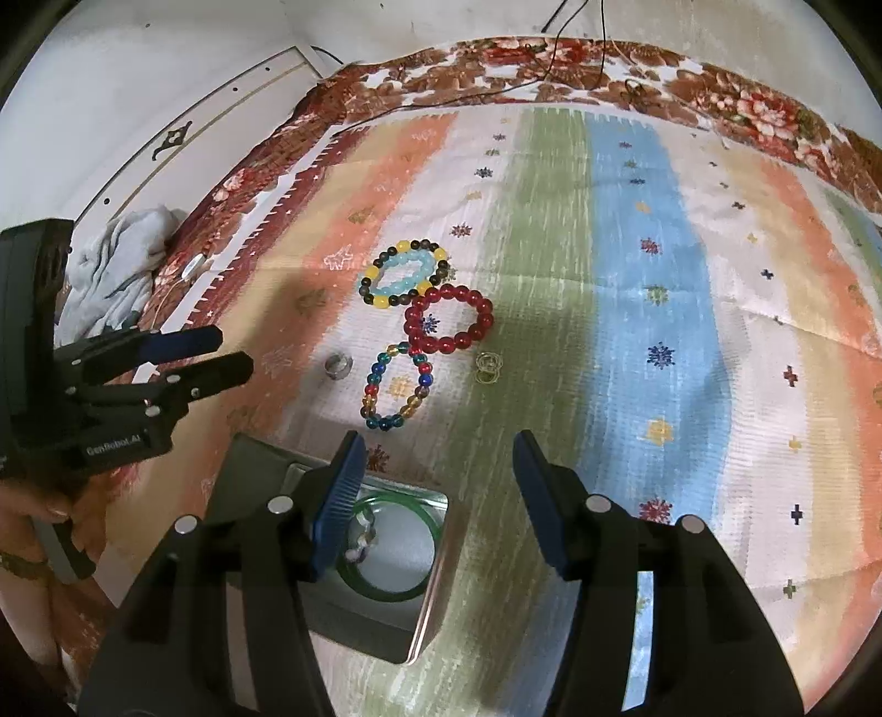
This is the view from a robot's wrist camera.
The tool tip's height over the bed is 9.3 cm.
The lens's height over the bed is 22.1 cm.
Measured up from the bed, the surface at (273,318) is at 0.0 cm.
